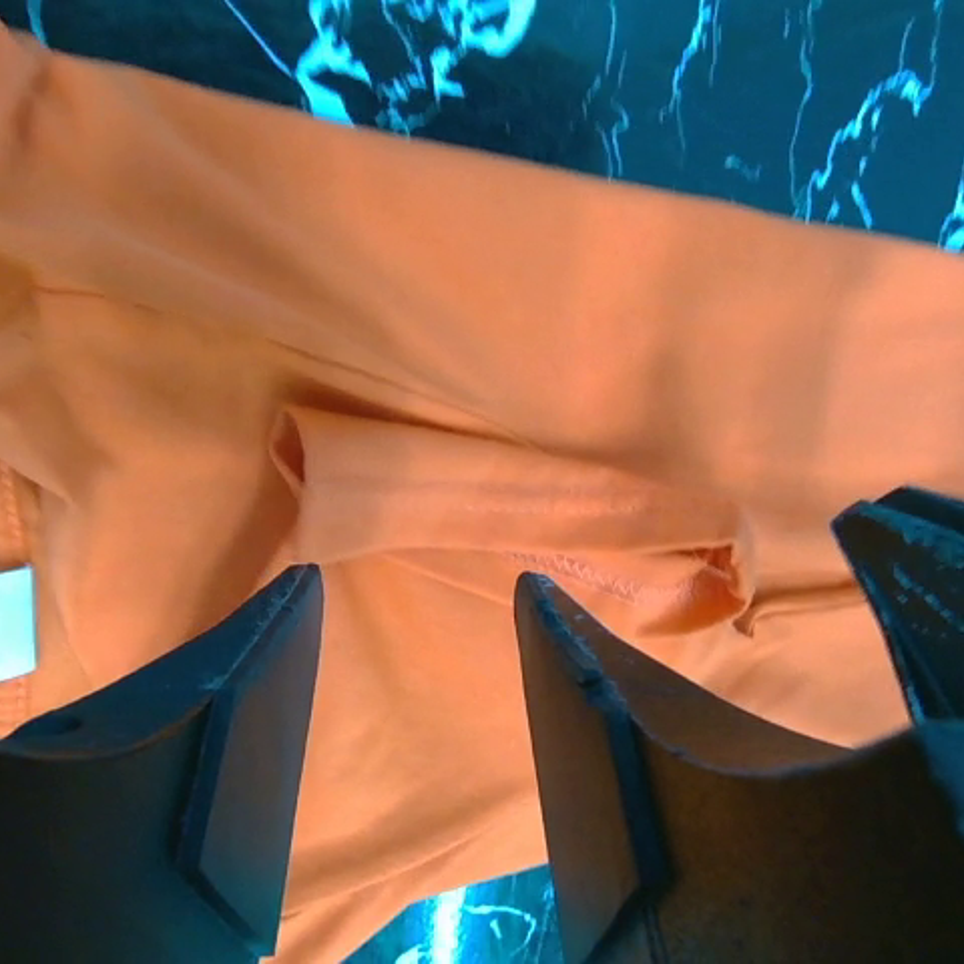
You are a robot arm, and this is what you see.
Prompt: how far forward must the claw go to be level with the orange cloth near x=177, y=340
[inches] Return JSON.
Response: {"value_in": 2.0}

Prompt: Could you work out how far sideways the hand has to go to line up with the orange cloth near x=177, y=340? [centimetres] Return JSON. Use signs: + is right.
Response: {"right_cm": -5.3}

